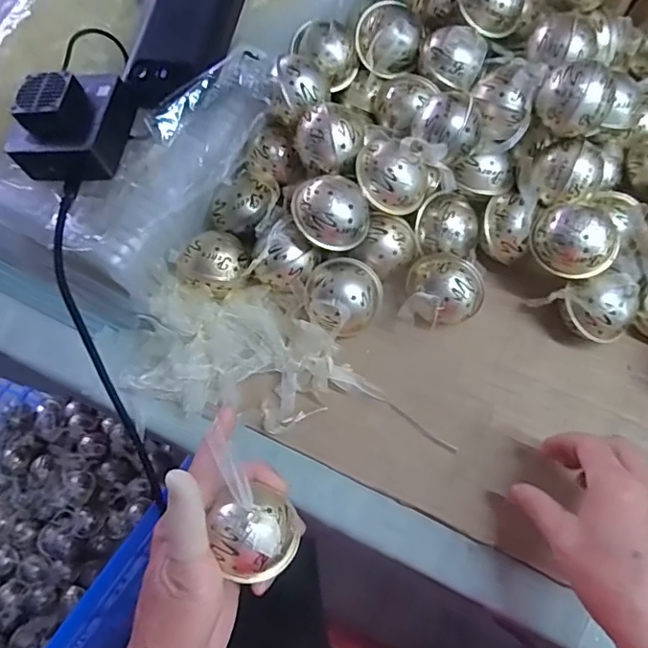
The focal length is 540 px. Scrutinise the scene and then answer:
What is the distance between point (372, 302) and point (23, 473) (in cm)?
91.3

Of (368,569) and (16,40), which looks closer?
(16,40)

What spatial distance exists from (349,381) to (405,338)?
2.43 inches

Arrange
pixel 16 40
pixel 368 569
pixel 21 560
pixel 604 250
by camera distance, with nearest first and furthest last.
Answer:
pixel 604 250
pixel 16 40
pixel 21 560
pixel 368 569

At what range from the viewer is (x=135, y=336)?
1.452 ft

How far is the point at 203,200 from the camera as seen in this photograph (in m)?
0.442

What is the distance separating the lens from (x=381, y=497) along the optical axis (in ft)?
1.286

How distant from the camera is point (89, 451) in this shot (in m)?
1.011

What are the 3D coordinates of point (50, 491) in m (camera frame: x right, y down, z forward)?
(-0.506, 0.310, 0.990)

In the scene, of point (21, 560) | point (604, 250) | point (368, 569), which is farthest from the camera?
point (368, 569)

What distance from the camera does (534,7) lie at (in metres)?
0.464

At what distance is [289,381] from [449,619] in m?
0.912

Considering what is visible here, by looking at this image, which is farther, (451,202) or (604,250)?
(451,202)

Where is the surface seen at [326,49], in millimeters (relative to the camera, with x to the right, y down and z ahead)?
(2, -232, 452)

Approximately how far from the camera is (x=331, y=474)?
40.1cm

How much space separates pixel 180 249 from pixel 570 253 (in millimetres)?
300

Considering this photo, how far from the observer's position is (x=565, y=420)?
411 millimetres

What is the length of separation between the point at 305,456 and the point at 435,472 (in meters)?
0.097

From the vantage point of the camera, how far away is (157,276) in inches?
16.68

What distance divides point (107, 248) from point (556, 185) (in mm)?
339

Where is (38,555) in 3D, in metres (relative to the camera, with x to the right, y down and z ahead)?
(-0.535, 0.434, 1.004)

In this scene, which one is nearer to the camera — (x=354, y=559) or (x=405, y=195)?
(x=405, y=195)

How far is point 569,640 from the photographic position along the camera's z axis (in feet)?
1.182
